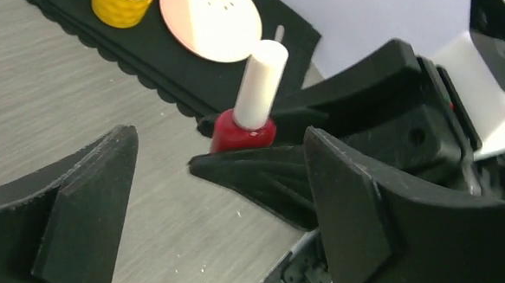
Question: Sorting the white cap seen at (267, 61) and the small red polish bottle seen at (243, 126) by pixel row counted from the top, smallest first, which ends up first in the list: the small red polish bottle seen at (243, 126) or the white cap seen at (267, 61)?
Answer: the white cap

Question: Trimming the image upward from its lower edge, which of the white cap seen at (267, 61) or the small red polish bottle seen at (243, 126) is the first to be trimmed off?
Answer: the small red polish bottle

